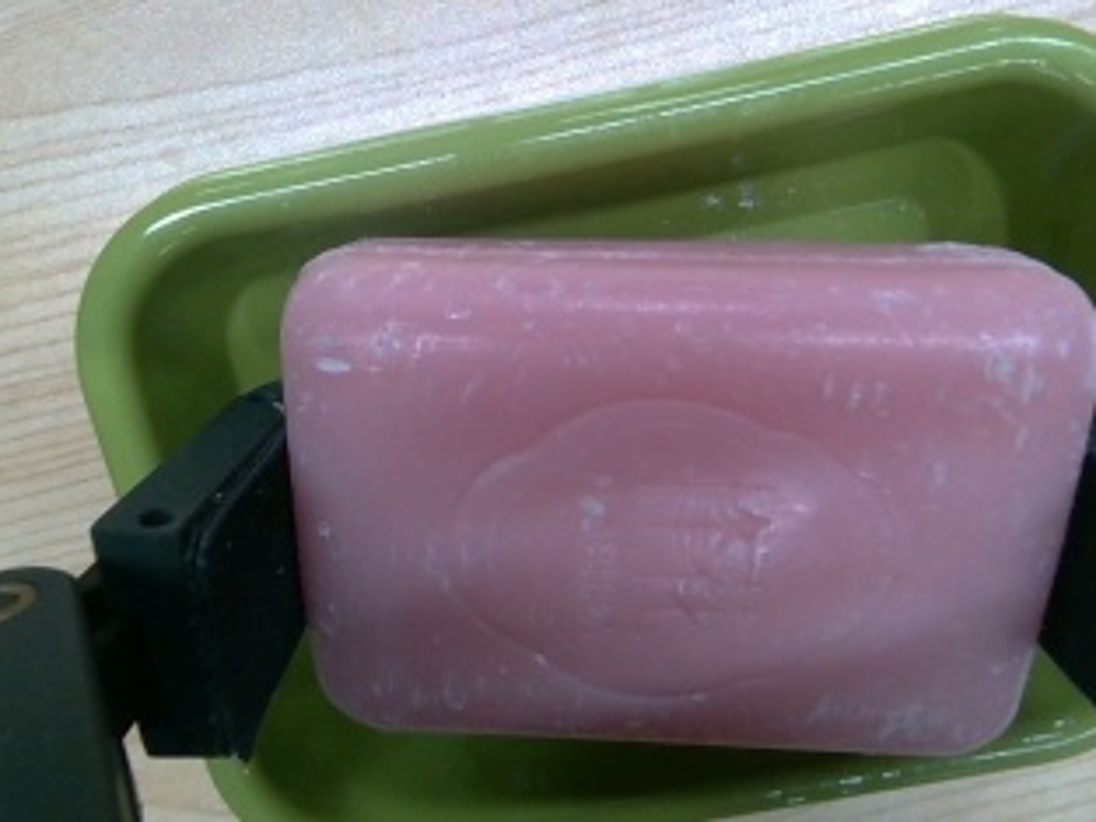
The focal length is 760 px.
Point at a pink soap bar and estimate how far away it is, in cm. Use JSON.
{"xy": [688, 463], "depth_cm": 6.8}
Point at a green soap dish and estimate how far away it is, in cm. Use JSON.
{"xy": [982, 131], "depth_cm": 9.5}
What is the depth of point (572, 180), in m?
0.088
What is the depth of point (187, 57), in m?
0.116
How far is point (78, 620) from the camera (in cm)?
6.0
